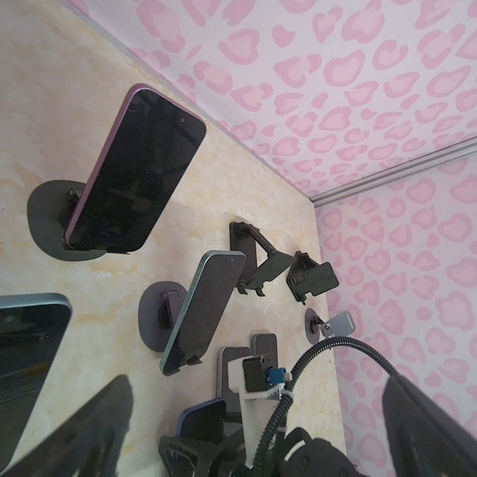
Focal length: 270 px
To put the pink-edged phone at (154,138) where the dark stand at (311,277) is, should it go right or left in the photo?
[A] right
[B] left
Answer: [A] right
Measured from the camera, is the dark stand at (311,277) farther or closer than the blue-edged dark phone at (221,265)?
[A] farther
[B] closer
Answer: [A] farther
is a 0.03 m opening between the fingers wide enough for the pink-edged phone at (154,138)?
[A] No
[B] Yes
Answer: [A] No
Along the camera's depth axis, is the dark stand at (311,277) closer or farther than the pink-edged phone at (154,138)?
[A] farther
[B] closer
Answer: [A] farther
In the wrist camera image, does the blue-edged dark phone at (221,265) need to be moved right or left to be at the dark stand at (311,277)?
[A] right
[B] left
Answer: [A] right
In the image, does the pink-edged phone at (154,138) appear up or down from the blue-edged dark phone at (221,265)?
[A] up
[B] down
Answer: [A] up
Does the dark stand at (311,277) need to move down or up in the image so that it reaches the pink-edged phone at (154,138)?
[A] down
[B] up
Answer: [B] up
